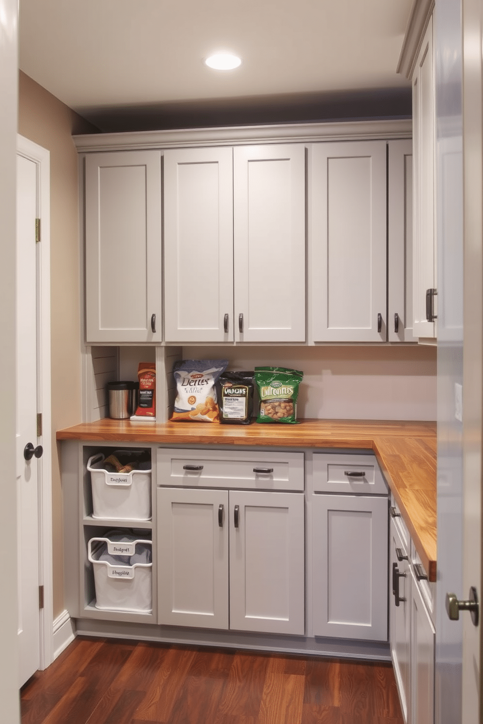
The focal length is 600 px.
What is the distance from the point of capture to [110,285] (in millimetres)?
3076

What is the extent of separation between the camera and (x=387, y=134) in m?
2.86

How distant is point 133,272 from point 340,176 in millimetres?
1121

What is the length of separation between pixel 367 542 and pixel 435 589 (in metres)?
1.32

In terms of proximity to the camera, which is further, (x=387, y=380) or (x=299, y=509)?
(x=387, y=380)

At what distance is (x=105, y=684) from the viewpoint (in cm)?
250

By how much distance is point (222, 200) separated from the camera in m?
2.97

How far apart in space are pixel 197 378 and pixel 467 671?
7.98 ft

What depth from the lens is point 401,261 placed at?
288 centimetres

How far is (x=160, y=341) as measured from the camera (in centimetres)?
305

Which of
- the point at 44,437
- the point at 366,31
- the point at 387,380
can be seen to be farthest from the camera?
the point at 387,380

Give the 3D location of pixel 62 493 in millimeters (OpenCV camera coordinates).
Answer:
(-863, 635, 2914)

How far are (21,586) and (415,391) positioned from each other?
2106 mm

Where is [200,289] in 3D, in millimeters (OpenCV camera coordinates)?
(-205, -360, 3006)

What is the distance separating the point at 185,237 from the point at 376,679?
2.19 metres

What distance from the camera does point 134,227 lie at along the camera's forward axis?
3.05 metres

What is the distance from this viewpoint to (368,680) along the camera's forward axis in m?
2.54

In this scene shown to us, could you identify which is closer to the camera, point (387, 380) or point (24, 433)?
point (24, 433)

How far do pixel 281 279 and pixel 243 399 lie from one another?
0.64 meters

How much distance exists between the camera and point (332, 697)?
7.89ft

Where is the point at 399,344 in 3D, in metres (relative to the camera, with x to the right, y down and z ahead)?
(0.76, -0.08, 2.92)

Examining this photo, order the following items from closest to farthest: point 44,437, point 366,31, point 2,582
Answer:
point 2,582, point 366,31, point 44,437

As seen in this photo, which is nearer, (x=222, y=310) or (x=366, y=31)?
(x=366, y=31)
